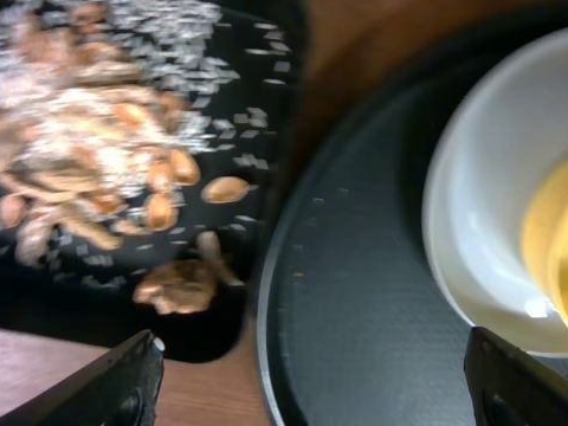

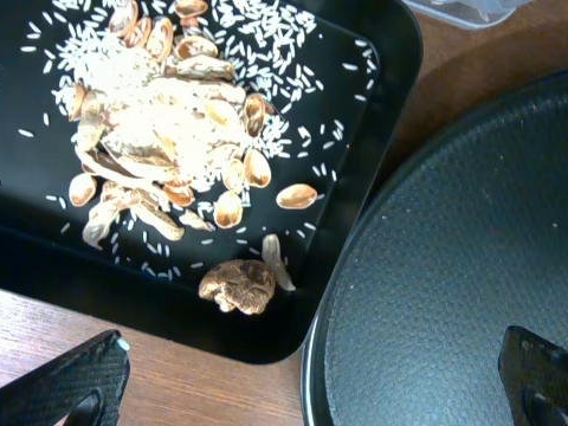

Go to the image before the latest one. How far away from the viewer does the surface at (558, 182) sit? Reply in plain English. The surface at (558, 182) is at a depth of 202 millimeters.
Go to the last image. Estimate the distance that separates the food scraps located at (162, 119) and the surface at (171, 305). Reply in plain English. The distance of the food scraps located at (162, 119) from the surface at (171, 305) is about 99 millimeters.
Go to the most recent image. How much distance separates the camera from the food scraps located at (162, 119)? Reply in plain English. The distance from the camera to the food scraps located at (162, 119) is 199 millimeters.
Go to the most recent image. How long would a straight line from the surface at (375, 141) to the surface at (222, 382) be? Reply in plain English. From the surface at (375, 141) to the surface at (222, 382) it is 176 millimeters.
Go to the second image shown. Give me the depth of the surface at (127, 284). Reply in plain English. The depth at the surface at (127, 284) is 220 millimeters.
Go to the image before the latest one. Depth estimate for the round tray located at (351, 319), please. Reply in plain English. The round tray located at (351, 319) has a depth from the camera of 233 millimeters.
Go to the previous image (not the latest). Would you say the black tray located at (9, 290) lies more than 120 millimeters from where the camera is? yes
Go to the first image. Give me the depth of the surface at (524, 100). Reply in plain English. The depth at the surface at (524, 100) is 200 millimeters.
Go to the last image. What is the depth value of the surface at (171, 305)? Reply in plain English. The camera's distance to the surface at (171, 305) comes out to 217 millimeters.
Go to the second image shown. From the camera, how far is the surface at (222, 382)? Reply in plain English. From the lens, the surface at (222, 382) is about 246 millimeters away.
